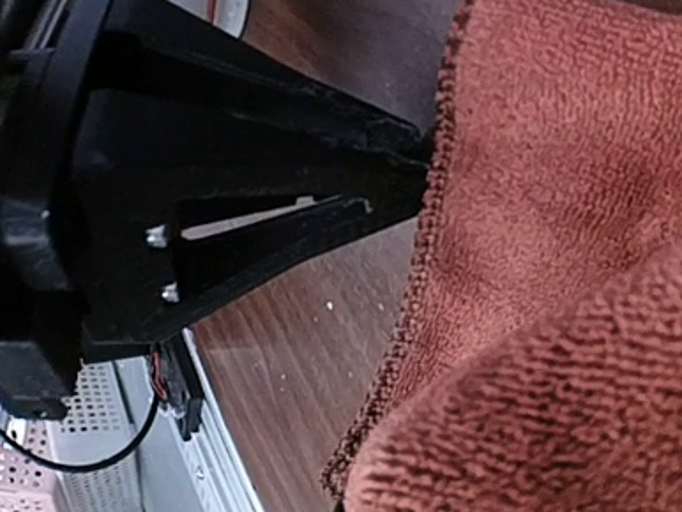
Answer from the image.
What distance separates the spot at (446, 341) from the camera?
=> 5.2 in
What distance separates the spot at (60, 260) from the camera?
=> 3.6 in
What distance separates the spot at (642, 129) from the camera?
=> 3.3 in
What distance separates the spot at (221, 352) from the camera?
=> 12.8 in
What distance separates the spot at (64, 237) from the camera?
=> 3.7 in
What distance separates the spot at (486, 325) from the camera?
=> 4.8 in
